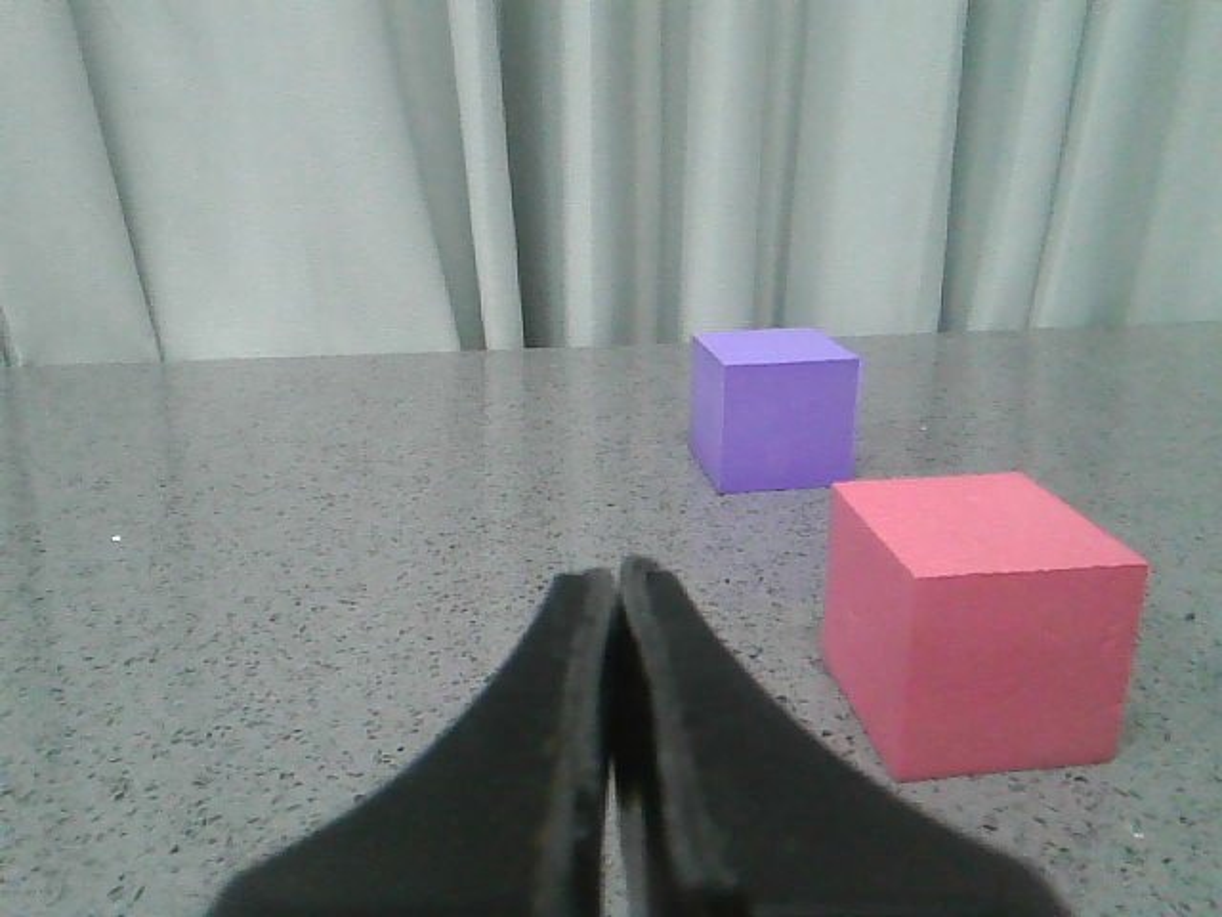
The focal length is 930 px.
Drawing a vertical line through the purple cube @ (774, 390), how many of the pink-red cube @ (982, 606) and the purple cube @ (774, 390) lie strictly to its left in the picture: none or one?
None
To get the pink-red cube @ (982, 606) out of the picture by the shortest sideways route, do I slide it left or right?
Right
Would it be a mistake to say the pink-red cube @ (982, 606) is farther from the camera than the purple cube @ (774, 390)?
Yes
